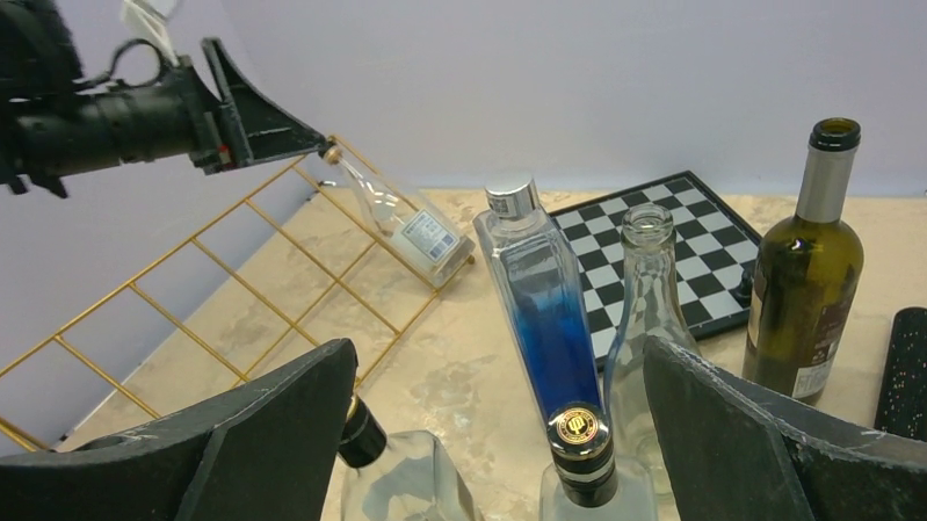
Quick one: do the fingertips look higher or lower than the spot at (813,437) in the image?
In the image, the fingertips appear higher than the spot at (813,437).

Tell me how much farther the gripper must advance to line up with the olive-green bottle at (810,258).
0.188 m along the approach axis.

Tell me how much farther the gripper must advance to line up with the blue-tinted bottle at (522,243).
0.175 m along the approach axis.

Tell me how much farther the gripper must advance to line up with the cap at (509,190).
0.188 m along the approach axis.

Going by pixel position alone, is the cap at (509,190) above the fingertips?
Yes.

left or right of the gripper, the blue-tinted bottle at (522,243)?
From what I can see, right.

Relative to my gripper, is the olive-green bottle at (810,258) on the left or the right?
That's right.

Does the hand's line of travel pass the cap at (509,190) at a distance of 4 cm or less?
no

